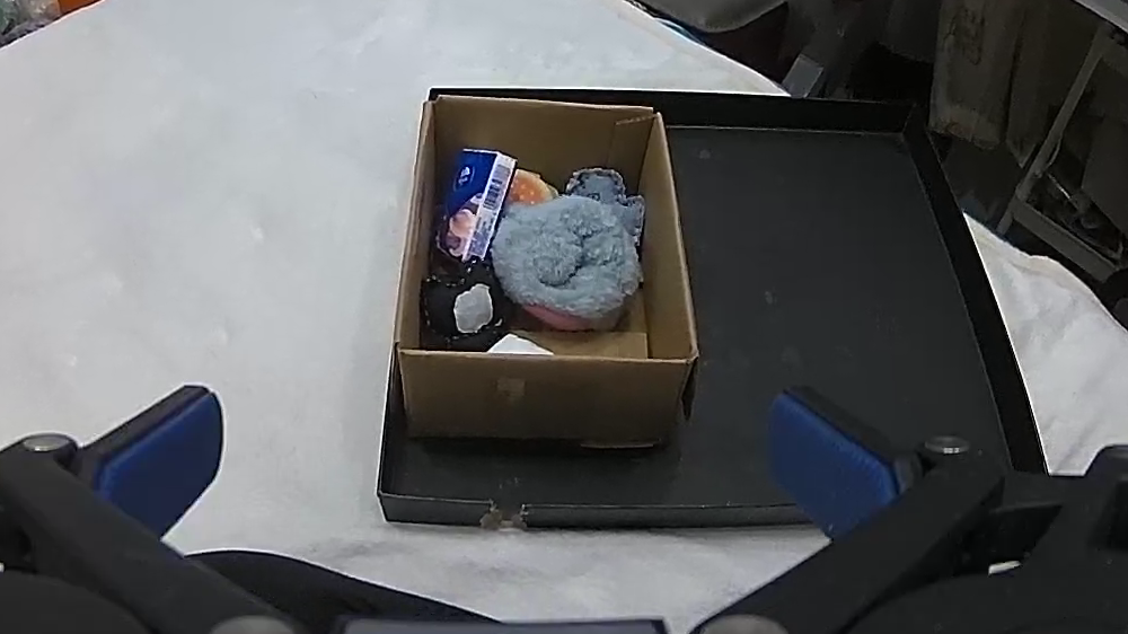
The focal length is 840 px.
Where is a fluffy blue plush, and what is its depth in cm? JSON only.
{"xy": [567, 257], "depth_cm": 46.3}
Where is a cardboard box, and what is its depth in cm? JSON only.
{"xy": [611, 389], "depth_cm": 39.0}
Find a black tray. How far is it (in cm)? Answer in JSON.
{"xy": [837, 273], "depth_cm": 53.1}
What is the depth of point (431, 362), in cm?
38.1
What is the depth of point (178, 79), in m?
0.682
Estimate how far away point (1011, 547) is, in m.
0.077
